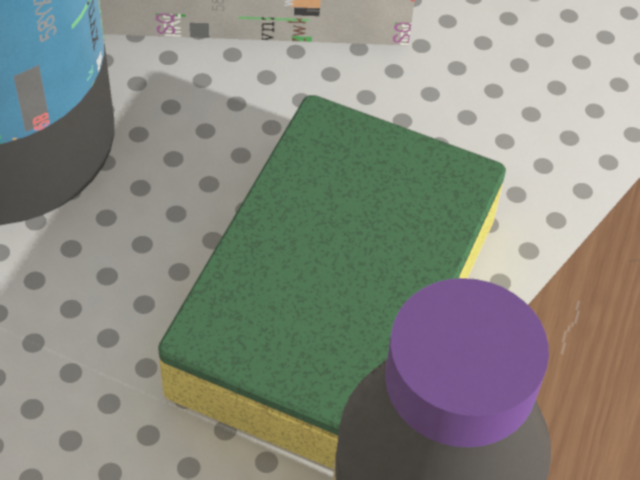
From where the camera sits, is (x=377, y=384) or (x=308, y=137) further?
(x=308, y=137)

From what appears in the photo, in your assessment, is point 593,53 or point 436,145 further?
point 593,53

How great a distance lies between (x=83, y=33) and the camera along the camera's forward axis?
15.69 inches

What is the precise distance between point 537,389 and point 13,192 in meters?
0.217

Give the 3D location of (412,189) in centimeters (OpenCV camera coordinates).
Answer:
(2.8, -1.5, 41.6)

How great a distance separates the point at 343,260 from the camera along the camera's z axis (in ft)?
1.313

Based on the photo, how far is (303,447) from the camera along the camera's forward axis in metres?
0.389

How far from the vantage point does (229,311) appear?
389mm

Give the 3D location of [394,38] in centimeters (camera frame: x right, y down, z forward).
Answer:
(2.6, -7.0, 48.2)

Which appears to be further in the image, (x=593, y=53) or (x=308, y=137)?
(x=593, y=53)

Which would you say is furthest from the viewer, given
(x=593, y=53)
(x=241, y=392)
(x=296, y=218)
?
(x=593, y=53)

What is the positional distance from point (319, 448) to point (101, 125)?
12.8 centimetres

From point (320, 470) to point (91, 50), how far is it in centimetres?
14.0

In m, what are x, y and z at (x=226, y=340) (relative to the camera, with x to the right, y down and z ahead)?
(-0.026, 0.028, 0.384)

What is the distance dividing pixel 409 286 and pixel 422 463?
0.127 m

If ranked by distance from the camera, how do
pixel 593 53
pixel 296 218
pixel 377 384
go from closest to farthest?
pixel 377 384 < pixel 296 218 < pixel 593 53

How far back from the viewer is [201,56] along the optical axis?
48.0 centimetres

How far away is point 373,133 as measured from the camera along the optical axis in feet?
1.401

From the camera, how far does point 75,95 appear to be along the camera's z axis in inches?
16.16

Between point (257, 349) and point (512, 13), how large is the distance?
181 millimetres

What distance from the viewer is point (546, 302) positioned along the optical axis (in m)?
0.429

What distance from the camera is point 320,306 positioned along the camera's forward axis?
15.40 inches

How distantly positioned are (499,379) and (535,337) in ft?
0.039
